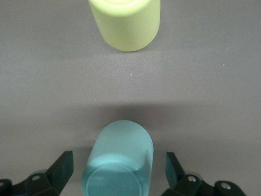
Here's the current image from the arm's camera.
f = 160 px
[request] Q: how far are the fingertips from the mint cup located at (119, 159)?
a. 25 cm
b. 14 cm
c. 4 cm
d. 8 cm
[reply] c. 4 cm
